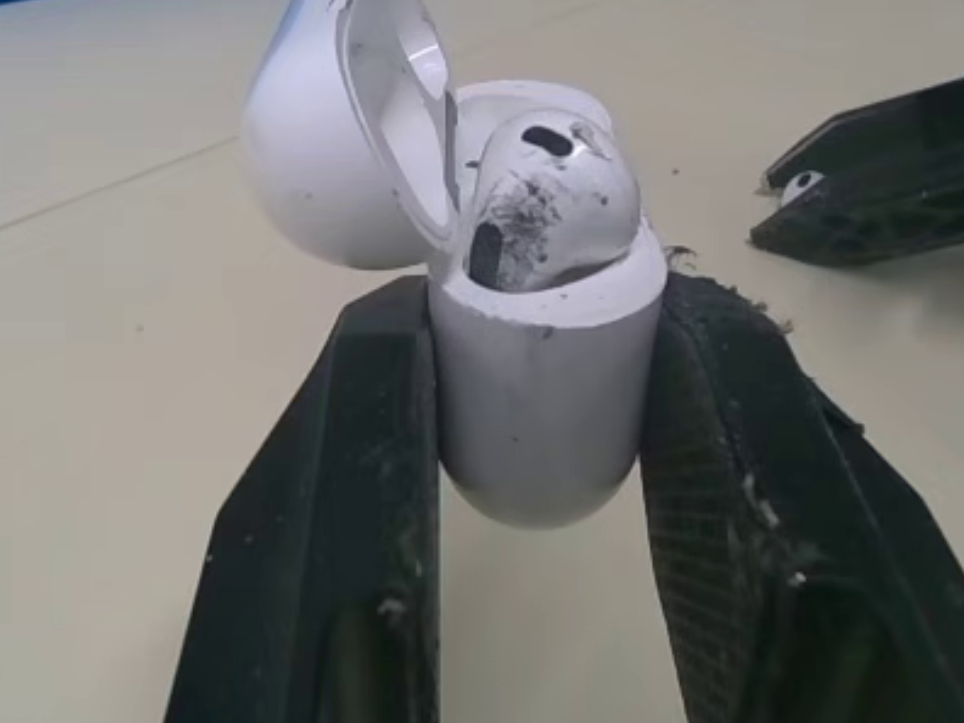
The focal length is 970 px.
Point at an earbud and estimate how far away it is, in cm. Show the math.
Position in the image: (556, 203)
Opposite edges: (473, 200), (639, 200)
Size in the image = 639 - 473 = 166 px
Physical size ≈ 1.4 cm
Depth = focal length * physical size / size in the image = 970 * 1.4 / 166 = 8.2 cm
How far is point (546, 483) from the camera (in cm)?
8.3
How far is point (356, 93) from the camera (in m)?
0.076
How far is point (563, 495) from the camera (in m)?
0.084
